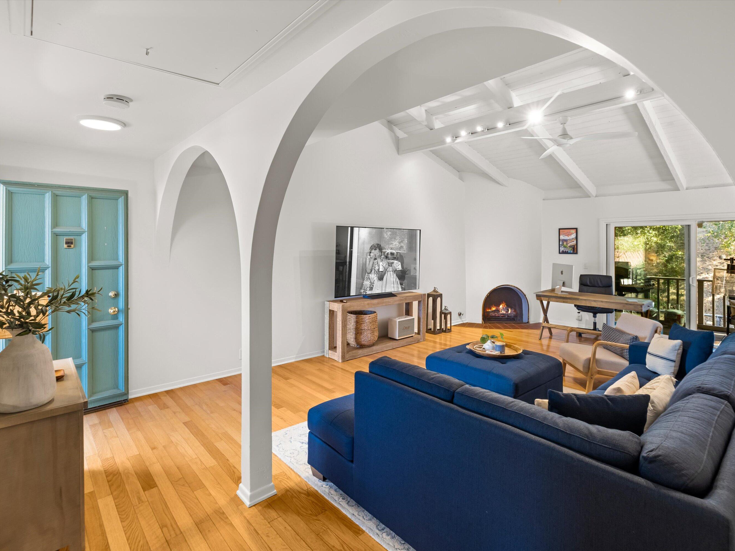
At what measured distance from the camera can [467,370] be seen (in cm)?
333

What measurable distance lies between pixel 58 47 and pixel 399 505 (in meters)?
2.51

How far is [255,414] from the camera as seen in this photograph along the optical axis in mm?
2306

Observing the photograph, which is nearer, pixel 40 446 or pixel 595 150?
pixel 40 446

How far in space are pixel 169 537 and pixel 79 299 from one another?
1284 mm

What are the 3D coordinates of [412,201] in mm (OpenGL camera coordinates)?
(733, 1193, -6415)

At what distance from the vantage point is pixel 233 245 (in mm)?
4394

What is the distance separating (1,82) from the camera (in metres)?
2.06

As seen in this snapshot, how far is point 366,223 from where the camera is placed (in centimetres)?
572

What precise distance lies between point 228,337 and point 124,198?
1752 mm

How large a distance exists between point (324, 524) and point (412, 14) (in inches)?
92.5

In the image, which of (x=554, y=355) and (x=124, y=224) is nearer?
(x=124, y=224)

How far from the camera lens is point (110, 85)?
2.08 m

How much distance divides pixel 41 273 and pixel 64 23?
99.6 inches

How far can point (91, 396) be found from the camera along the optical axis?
3.63 m

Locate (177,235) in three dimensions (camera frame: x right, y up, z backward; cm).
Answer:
(-190, 40, -401)

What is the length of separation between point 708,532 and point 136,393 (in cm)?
429

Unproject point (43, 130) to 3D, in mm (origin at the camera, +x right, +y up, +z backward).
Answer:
(-2323, 1043, -2891)

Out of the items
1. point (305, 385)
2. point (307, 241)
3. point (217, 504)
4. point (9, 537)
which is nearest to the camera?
point (9, 537)

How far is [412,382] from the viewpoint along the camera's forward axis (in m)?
1.89

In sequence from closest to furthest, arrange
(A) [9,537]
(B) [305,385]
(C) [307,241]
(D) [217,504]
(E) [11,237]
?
(A) [9,537] < (D) [217,504] < (E) [11,237] < (B) [305,385] < (C) [307,241]

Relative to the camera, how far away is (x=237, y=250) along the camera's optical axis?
175 inches
